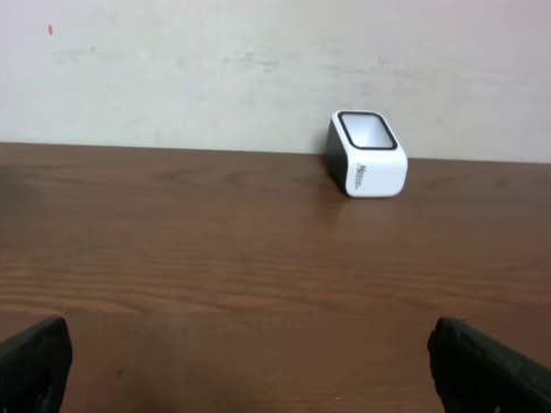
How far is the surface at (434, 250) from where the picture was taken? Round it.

45 cm, roughly.

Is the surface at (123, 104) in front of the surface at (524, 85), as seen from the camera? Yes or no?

yes

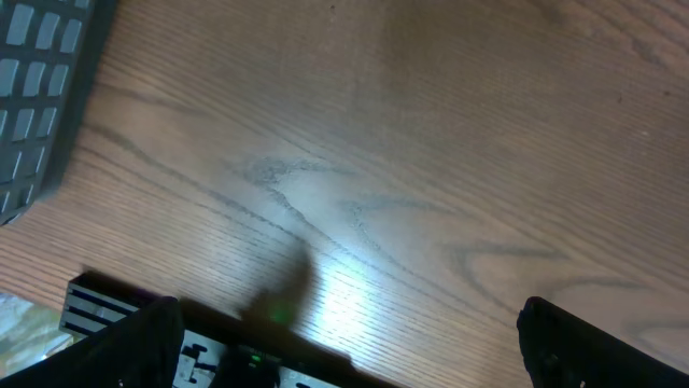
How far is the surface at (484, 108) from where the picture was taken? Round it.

31 cm, roughly.

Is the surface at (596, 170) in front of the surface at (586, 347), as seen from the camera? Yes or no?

no

